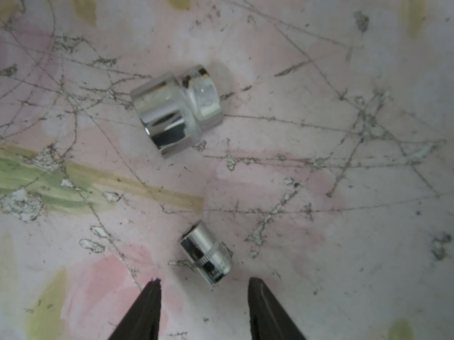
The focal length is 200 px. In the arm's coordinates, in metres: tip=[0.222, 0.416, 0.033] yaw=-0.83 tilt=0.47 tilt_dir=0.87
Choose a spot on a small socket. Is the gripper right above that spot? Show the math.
Small socket: at (206, 251)
Spot straight below the gripper: (206, 272)
Offset right in the picture ≈ 0.001 m
Offset up in the picture ≈ 0.017 m
Picture right, in the arm's axes = (cos(yaw), sin(yaw)) = (cos(-0.83), sin(-0.83)) = (0.675, -0.738)
Picture up, in the arm's axes = (-sin(yaw), cos(yaw)) = (0.738, 0.675)
Move = offset right × picture right + offset up × picture up = 0.001 × (0.675, -0.738) + 0.017 × (0.738, 0.675) = (0.013, 0.011) m
Target = tip + move = (0.222, 0.416) + (0.013, 0.011) = (0.235, 0.427) m
Distance to move = √(0.013² + 0.011²) = 0.017 m
Lined up (within 0.02 m)? 0.017 < 0.02, so yes
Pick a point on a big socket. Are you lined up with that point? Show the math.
Big socket: at (177, 108)
Spot straight below the gripper: (206, 272)
Offset right in the picture ≈ -0.010 m
Offset up in the picture ≈ 0.075 m
Picture right, in the arm's axes = (cos(yaw), sin(yaw)) = (cos(-0.83), sin(-0.83)) = (0.675, -0.738)
Picture up, in the arm's axes = (-sin(yaw), cos(yaw)) = (0.738, 0.675)
Move = offset right × picture right + offset up × picture up = -0.010 × (0.675, -0.738) + 0.075 × (0.738, 0.675) = (0.049, 0.058) m
Target = tip + move = (0.222, 0.416) + (0.049, 0.058) = (0.271, 0.474) m
Distance to move = √(0.049² + 0.058²) = 0.076 m
Lined up (within 0.02 m)? 0.076 ≥ 0.02, so no
